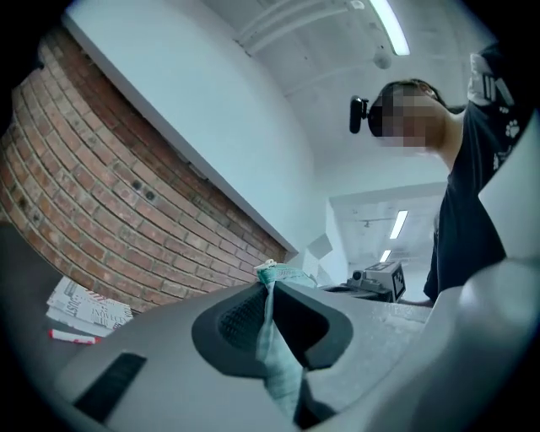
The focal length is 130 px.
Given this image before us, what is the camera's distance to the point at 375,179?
1.185m

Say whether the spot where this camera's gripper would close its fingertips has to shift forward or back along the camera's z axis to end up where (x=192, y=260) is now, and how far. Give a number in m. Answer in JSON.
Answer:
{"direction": "forward", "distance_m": 0.418}

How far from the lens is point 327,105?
51.58 inches

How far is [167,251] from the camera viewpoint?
0.445 m

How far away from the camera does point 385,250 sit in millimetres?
3559

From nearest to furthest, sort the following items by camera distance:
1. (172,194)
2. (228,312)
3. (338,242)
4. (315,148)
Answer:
(228,312)
(172,194)
(315,148)
(338,242)

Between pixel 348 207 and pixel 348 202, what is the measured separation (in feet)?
4.975

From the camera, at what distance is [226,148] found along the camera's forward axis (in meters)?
0.577

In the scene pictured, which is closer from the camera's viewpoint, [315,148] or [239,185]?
[239,185]

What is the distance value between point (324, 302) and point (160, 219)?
2.009 ft

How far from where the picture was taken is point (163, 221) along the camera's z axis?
0.444m

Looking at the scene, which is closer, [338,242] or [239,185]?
[239,185]

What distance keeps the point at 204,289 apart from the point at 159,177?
0.566 meters

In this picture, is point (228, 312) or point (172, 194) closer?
point (228, 312)

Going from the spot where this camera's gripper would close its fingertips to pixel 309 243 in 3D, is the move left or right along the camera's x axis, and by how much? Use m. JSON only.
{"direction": "right", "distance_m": 0.340}

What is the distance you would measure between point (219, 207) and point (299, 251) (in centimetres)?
77.0

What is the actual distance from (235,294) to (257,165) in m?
0.778

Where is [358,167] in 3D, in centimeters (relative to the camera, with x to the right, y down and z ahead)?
(113.6, -65.1, 140.1)

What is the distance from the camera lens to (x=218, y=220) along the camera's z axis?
0.664m

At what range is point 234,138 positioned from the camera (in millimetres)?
617

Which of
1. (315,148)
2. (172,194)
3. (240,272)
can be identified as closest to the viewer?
(172,194)

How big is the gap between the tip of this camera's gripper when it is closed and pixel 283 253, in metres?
1.078

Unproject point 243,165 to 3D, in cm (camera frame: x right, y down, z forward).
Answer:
(-14.6, -28.4, 66.2)

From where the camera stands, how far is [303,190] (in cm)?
131.1

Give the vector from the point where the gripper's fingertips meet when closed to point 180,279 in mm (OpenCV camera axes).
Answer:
(-407, 222, 356)

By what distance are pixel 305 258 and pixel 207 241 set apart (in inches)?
32.47

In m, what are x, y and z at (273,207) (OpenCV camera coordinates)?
(0.024, -0.071, 0.850)
